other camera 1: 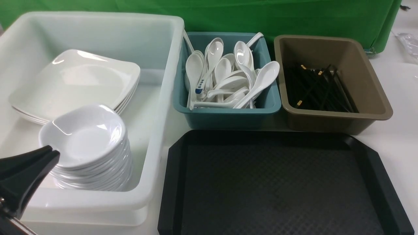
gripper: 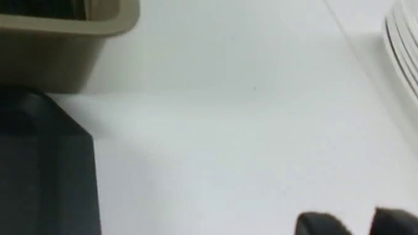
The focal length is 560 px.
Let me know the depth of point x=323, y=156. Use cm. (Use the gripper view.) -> Depth: 46.7 cm.
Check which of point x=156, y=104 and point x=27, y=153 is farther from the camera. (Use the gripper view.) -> The farther one is point x=156, y=104.
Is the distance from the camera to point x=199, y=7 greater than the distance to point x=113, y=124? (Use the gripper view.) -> yes
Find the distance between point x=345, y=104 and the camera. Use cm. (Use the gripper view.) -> Its depth is about 52.1 cm.
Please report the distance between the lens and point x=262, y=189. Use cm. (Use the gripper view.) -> Roughly 42.9 cm.
